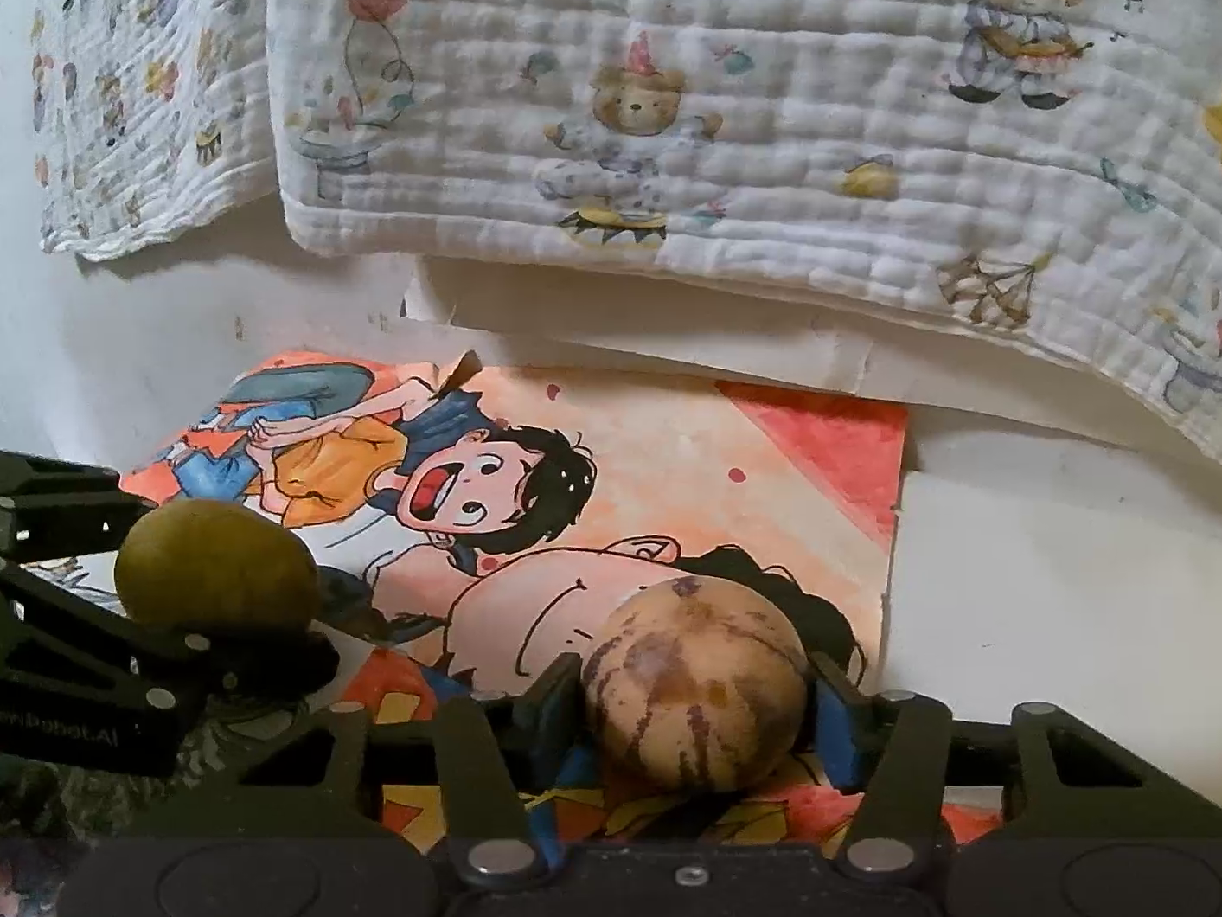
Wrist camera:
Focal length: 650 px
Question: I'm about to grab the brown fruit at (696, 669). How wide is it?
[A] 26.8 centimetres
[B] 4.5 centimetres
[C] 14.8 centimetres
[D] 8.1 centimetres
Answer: B

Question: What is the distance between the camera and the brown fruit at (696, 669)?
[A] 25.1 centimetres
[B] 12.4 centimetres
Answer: B

